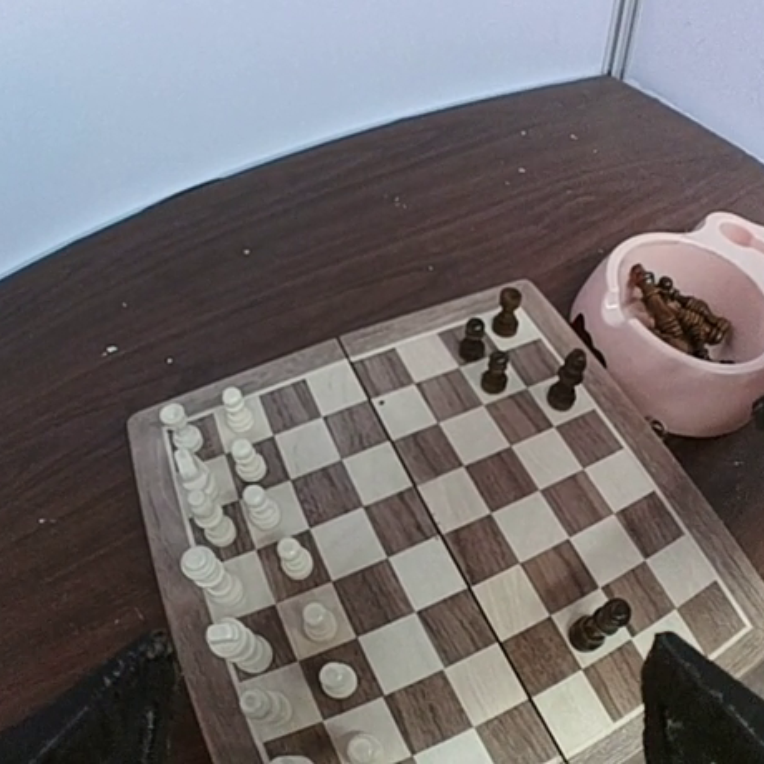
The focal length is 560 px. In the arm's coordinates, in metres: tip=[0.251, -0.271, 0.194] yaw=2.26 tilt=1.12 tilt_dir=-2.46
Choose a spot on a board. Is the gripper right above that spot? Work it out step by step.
Board: pixel (465, 519)
Going straight down, the gripper lands at: (409, 730)
Error right in the picture ~ 0.029 m
Error up in the picture ~ 0.106 m
Picture right, in the arm's axes = (cos(yaw), sin(yaw)) = (cos(2.26), sin(2.26)) = (-0.636, 0.772)
Picture up, in the arm's axes = (-sin(yaw), cos(yaw)) = (-0.772, -0.636)
Move = error right * picture right + error up * picture up = 0.029 * (-0.636, 0.772) + 0.106 * (-0.772, -0.636) = (-0.100, -0.045) m
Goal = tip + move = (0.251, -0.271) + (-0.100, -0.045) = (0.151, -0.316) m
Distance to move = sqrt((-0.100)**2 + (-0.045)**2) = 0.110 m
Lined up (within 0.02 m)? 0.110 >= 0.02, so no
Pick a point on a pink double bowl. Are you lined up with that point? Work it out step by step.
Pink double bowl: pixel (758, 281)
Going straight down, the gripper lands at: (409, 730)
Error right in the picture ~ 0.259 m
Error up in the picture ~ 0.267 m
Picture right, in the arm's axes = (cos(yaw), sin(yaw)) = (cos(2.26), sin(2.26)) = (-0.636, 0.772)
Picture up, in the arm's axes = (-sin(yaw), cos(yaw)) = (-0.772, -0.636)
Move = error right * picture right + error up * picture up = 0.259 * (-0.636, 0.772) + 0.267 * (-0.772, -0.636) = (-0.371, 0.030) m
Goal = tip + move = (0.251, -0.271) + (-0.371, 0.030) = (-0.120, -0.241) m
Distance to move = sqrt((-0.371)**2 + 0.030**2) = 0.372 m
Lined up (within 0.02 m)? 0.372 >= 0.02, so no
